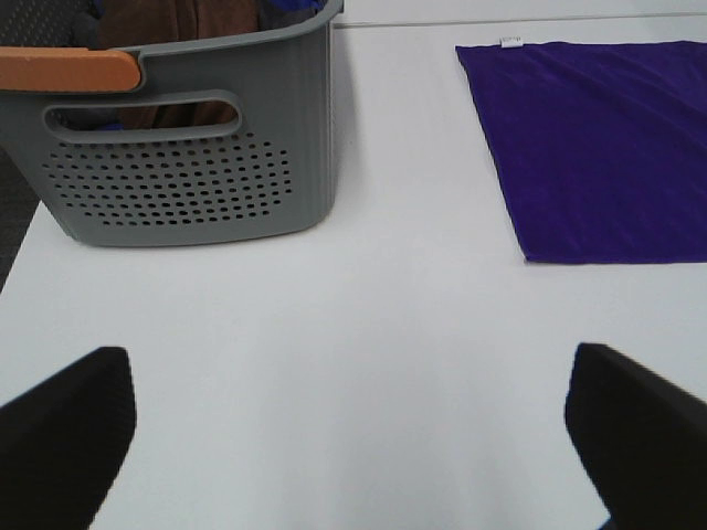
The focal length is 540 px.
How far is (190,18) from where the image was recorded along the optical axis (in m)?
0.445

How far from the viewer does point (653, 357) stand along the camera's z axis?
39.0 centimetres

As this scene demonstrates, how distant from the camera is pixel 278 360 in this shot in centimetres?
39.1

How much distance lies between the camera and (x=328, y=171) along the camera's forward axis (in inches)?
17.17

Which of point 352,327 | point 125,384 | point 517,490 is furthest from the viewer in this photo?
point 352,327

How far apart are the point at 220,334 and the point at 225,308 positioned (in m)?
0.022

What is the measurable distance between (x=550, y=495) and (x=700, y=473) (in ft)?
0.942

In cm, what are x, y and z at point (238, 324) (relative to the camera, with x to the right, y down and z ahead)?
(-8.5, 6.3, 41.1)

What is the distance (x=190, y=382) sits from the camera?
0.382 metres

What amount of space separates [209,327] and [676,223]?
15.53 inches

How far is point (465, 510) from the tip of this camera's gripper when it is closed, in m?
0.253

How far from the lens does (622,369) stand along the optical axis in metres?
0.103

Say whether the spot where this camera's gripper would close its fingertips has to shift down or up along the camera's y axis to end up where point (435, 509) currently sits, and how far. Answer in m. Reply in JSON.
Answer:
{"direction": "down", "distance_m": 0.129}

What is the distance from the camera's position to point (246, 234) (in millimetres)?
453

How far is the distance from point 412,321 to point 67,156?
0.267 m

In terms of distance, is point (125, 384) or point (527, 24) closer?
point (125, 384)

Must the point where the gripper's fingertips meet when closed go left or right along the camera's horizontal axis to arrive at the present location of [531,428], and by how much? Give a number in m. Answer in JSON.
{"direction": "right", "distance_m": 0.118}

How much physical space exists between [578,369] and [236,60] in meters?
0.264

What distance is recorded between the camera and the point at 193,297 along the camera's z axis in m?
0.427

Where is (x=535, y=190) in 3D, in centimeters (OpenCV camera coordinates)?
(16.6, -4.5, 49.3)

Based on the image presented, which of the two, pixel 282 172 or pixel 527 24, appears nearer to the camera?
pixel 282 172

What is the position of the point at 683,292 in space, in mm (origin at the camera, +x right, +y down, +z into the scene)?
(256, 40, 425)

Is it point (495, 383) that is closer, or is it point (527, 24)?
point (495, 383)

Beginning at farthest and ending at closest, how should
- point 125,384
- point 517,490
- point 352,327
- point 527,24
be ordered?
point 527,24
point 352,327
point 517,490
point 125,384

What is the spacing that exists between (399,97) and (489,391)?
33.5 cm

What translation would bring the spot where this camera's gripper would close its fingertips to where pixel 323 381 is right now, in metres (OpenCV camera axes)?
(-0.020, 0.066, 0.260)

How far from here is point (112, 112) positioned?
0.381 m
